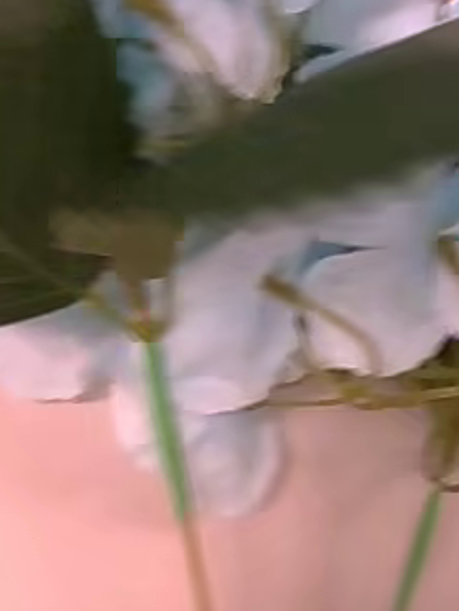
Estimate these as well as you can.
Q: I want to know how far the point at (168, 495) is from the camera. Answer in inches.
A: approximately 10 inches
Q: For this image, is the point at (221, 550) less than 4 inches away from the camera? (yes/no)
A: no
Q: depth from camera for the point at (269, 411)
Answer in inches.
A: approximately 10 inches
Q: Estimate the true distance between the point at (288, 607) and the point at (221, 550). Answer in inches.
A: approximately 1 inch
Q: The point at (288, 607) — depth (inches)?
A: approximately 10 inches
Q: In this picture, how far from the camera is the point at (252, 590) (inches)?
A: approximately 10 inches
